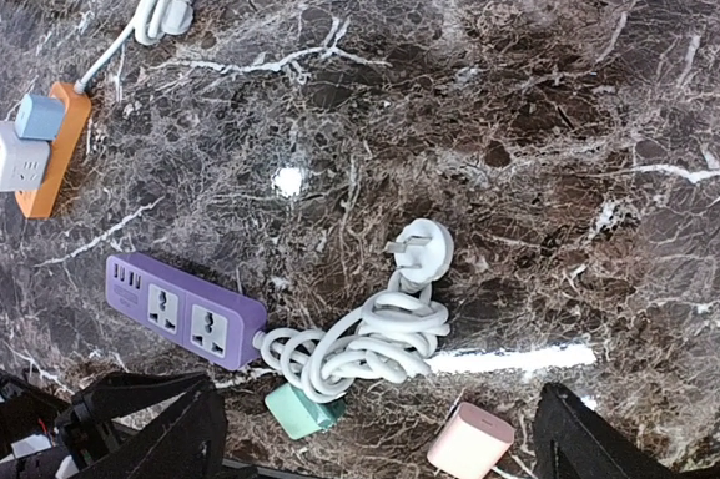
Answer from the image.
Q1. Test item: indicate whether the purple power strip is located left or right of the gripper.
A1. left

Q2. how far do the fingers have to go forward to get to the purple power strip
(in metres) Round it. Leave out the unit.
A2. 0.16

